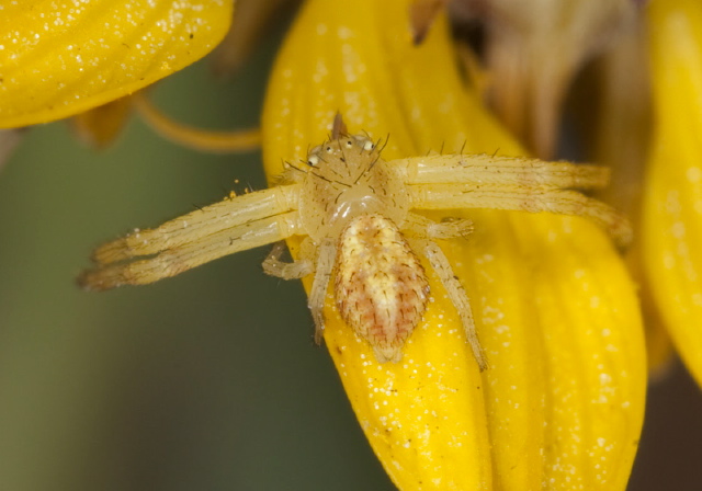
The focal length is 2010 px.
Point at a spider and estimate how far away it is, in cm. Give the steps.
Pixel: (360, 230)
Edge pixels: (79, 278), (610, 208)
Apparent size = √((610 − 79)² + (278 − 208)²) = 536 px
Physical size ≈ 1.2 cm
Depth = focal length × physical size / apparent size = 2010 × 1.2 / 536 = 4.5 cm
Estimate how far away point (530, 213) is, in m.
0.047
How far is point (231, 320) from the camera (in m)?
0.050
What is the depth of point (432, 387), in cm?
4.2
